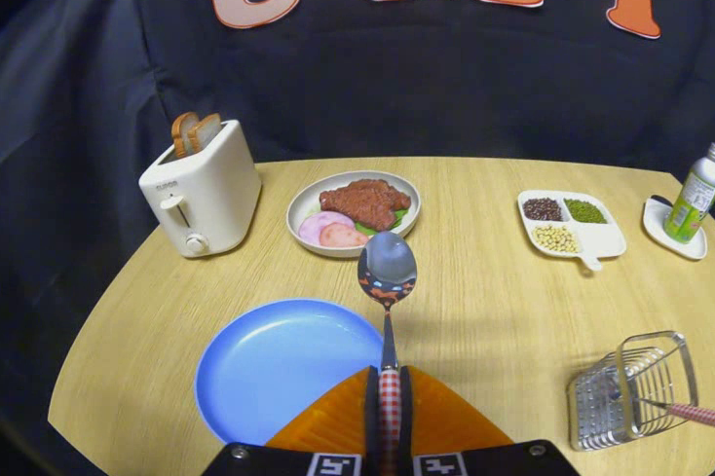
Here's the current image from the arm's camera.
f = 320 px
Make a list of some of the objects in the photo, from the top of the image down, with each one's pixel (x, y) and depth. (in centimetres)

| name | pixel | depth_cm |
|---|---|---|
| bread slice | [182, 126] | 37.2 |
| bread slice | [206, 129] | 38.5 |
| white toaster | [205, 201] | 36.2 |
| round white plate | [306, 202] | 49.9 |
| cooked meat | [372, 203] | 45.6 |
| white divided dish | [655, 211] | 41.1 |
| white divided dish | [596, 242] | 37.0 |
| blue plate | [275, 359] | 28.6 |

